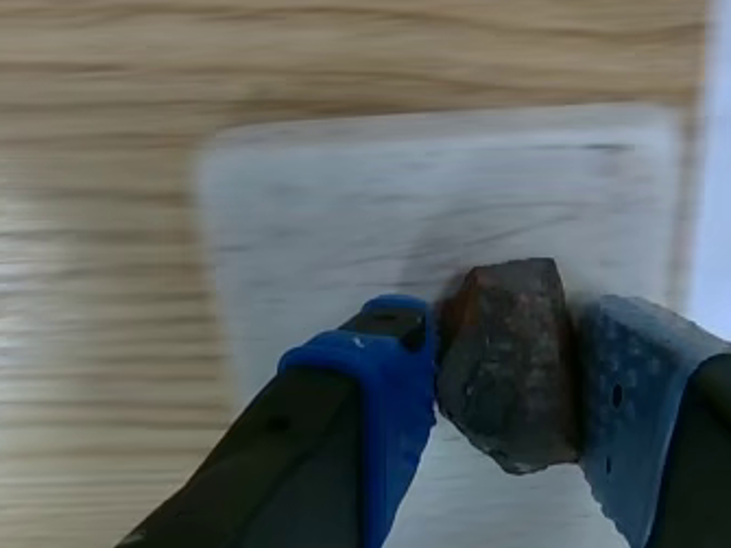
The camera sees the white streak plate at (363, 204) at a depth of 4.4in.
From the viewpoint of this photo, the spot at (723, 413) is 3.9in away.
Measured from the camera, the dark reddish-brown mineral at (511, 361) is 5.0in away.
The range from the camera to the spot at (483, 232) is 4.4in.
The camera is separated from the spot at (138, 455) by 5.8in.
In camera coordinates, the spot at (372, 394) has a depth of 4.4in.
